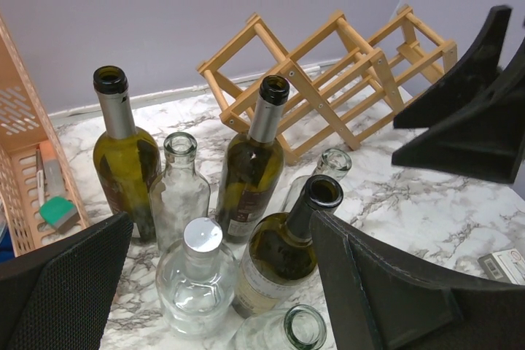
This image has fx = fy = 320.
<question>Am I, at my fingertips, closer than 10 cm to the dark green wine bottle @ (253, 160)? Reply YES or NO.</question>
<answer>NO</answer>
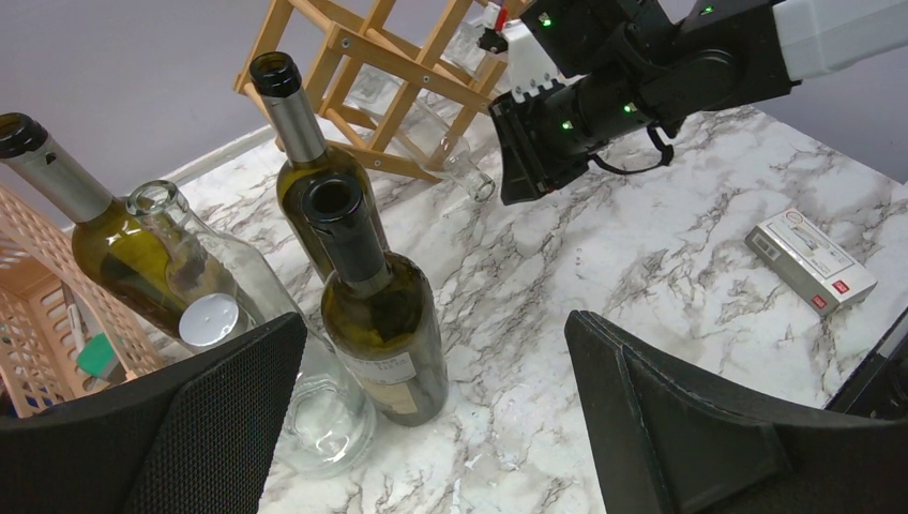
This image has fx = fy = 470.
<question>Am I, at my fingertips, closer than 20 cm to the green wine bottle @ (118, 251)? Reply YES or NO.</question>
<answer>NO</answer>
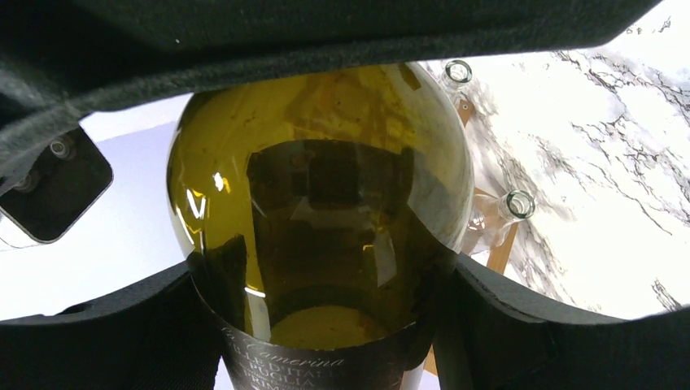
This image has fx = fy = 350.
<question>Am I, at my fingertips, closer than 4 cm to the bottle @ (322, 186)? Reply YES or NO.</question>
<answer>NO</answer>
